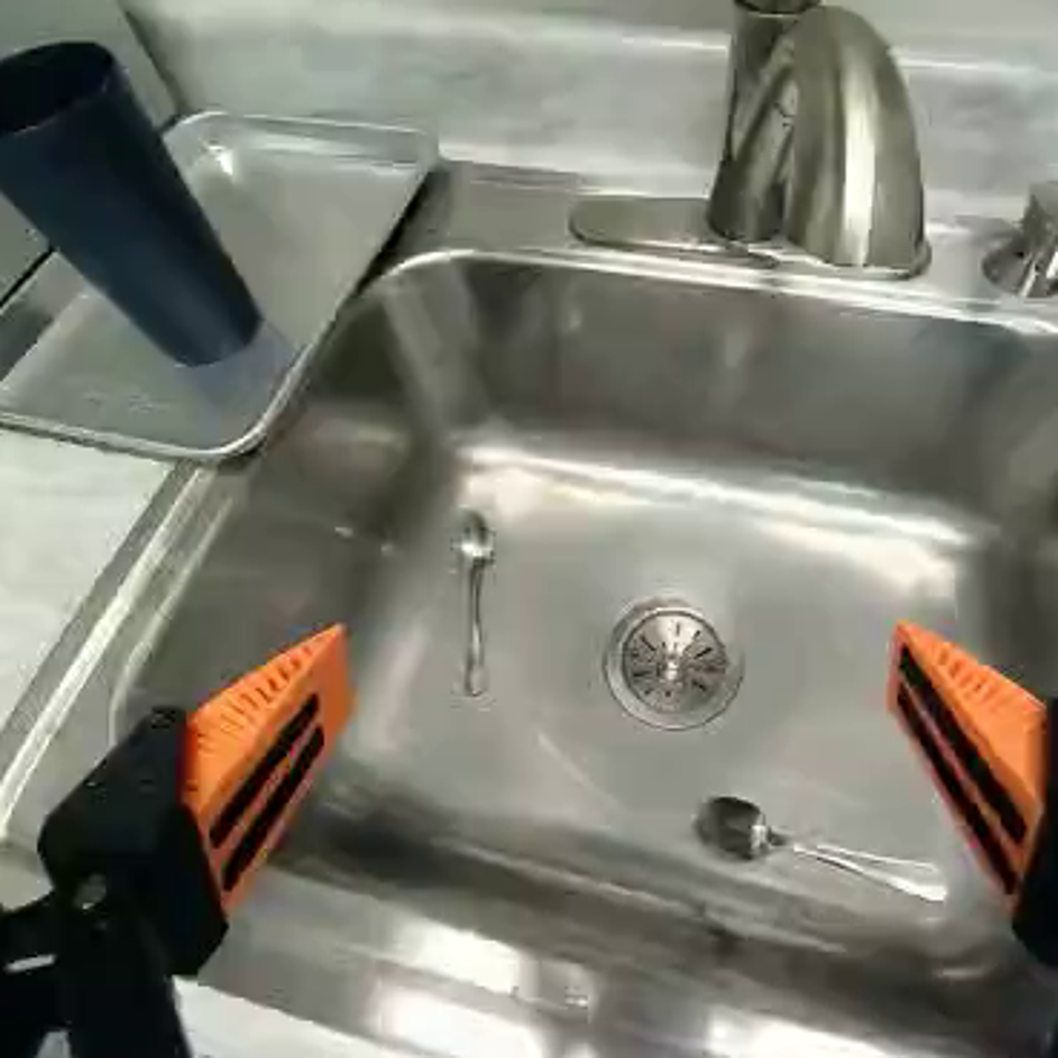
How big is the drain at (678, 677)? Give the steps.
Actual size ≈ 10.8 cm
Edge pixels: (621, 620), (716, 715)
Apparent size = √((716 − 621)² + (715 − 620)²) = 134 px
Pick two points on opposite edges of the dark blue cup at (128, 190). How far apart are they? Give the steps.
Actual size ≈ 7.7 cm
Edge pixels: (63, 253), (164, 156)
Apparent size = √((164 − 63)² + (253 − 156)²) = 140 px
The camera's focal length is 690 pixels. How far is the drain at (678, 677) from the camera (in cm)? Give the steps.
Depth = focal length × actual size / apparent size = 690 × 10.8 / 134 = 55.6 cm
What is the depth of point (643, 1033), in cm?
26.5
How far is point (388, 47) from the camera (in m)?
0.53
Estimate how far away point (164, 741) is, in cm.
12.5
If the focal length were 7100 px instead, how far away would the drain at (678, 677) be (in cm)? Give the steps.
Depth = focal length × actual size / apparent size = 7100 × 10.8 / 134 = 572.2 cm
